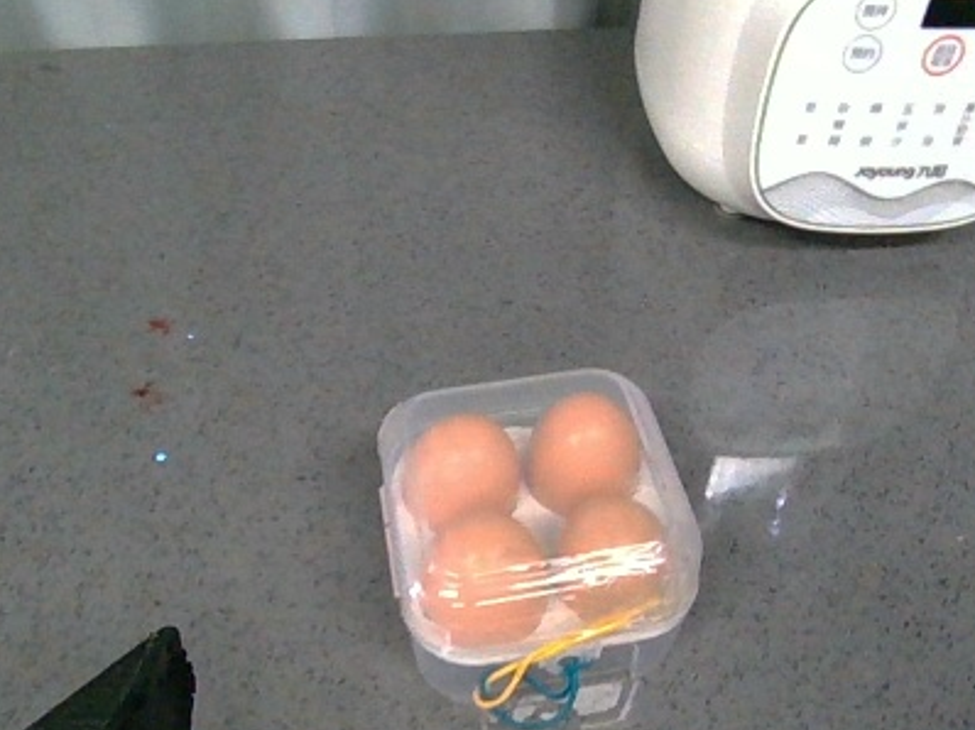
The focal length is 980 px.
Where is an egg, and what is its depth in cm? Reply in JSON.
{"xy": [586, 451], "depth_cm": 34.1}
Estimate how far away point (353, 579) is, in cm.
37.2
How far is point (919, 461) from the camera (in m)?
0.42
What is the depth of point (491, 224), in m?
0.53
